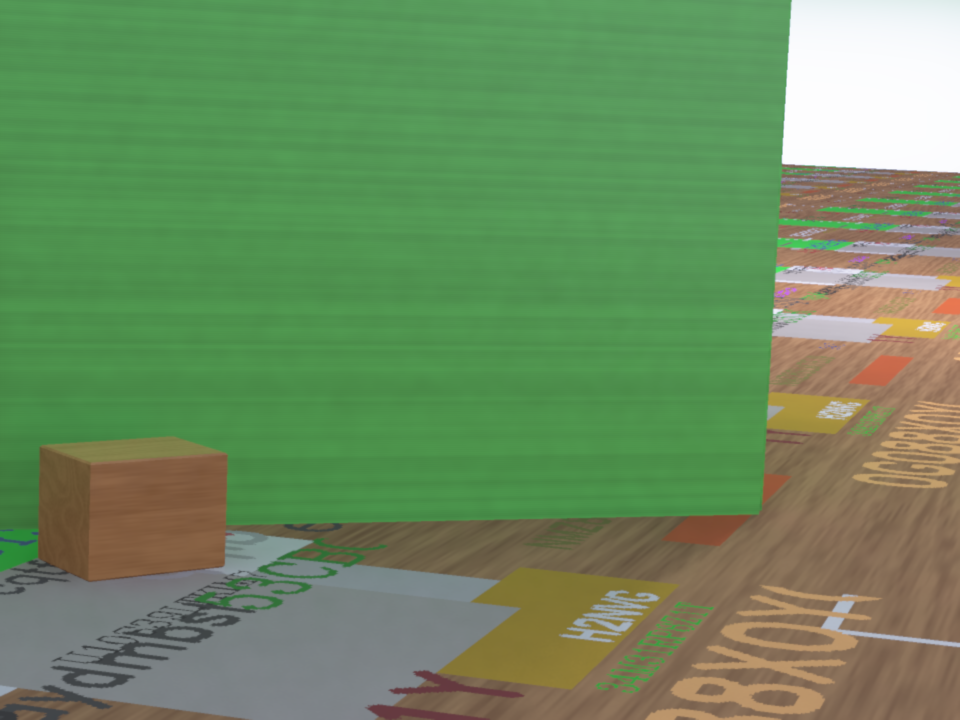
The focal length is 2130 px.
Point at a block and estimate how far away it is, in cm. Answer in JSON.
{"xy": [132, 507], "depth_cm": 51.0}
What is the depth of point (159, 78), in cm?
55.8
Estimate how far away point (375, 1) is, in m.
0.57
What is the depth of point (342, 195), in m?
0.58
